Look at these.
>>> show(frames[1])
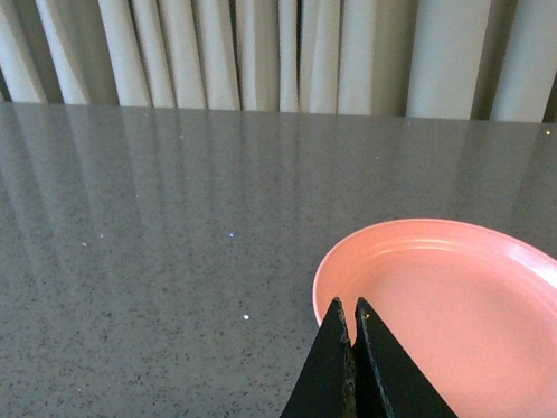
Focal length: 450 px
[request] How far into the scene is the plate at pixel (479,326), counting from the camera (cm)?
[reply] approx. 30.2 cm
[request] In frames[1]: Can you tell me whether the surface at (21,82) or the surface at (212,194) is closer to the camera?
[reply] the surface at (212,194)
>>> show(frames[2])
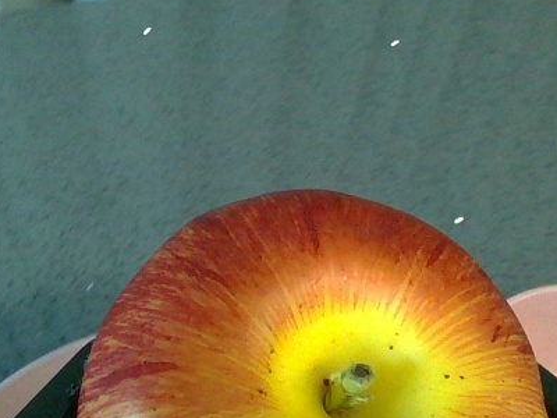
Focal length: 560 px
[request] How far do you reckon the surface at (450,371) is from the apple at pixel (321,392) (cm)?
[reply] approx. 1.7 cm
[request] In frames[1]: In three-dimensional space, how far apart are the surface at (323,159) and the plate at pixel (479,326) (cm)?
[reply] approx. 30.0 cm
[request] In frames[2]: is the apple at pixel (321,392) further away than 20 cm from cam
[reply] no
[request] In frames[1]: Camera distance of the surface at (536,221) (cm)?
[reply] approx. 42.6 cm
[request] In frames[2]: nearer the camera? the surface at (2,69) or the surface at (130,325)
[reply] the surface at (130,325)
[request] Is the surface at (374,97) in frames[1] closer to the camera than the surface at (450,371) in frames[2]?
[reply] no
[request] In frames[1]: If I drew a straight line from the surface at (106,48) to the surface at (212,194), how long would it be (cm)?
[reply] approx. 36.2 cm
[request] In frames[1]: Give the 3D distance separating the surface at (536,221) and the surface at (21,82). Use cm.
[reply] approx. 74.4 cm
